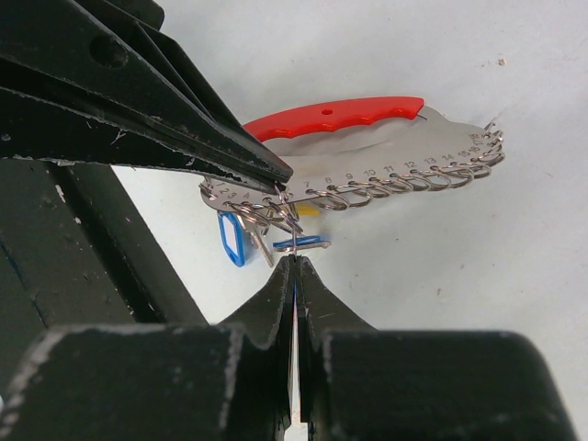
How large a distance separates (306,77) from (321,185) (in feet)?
0.346

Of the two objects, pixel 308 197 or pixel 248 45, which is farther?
pixel 248 45

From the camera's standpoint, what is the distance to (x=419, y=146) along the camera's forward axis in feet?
0.594

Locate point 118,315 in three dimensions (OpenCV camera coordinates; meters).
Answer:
(-0.123, 0.064, 0.246)

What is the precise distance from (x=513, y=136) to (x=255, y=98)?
6.36 inches

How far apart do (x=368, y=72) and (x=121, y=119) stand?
0.169 meters

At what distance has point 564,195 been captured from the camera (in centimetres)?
20.6

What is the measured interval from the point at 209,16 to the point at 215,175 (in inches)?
6.92

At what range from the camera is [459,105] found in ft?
0.714

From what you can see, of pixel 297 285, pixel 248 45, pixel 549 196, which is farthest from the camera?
pixel 248 45

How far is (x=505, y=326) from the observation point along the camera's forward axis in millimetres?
208

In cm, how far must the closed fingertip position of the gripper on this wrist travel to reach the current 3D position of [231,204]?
4.1

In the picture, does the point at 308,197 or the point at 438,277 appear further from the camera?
the point at 438,277

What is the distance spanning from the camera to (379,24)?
22.8cm

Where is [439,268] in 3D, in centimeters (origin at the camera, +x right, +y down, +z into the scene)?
(8.5, 2.8, 21.5)

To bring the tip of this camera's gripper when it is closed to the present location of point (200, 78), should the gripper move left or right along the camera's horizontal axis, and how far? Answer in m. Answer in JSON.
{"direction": "left", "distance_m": 0.039}

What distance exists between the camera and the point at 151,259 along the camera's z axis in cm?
25.7

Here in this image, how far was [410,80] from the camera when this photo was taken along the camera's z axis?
223mm

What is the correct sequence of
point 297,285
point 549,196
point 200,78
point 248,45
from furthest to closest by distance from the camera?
point 248,45
point 549,196
point 200,78
point 297,285

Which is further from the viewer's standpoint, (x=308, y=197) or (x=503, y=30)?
(x=503, y=30)

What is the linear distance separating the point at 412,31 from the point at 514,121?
83 millimetres

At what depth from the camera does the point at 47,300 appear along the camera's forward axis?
0.253 meters

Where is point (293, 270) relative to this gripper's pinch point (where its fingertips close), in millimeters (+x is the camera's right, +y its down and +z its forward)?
(0, 0, -25)

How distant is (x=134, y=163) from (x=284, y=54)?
6.32 inches

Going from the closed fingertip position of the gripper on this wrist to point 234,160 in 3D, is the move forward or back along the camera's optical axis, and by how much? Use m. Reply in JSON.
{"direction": "back", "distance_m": 0.019}

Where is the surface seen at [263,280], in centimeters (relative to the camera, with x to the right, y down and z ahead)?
(-2.3, 3.7, 23.3)

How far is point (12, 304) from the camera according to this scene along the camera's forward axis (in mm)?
257
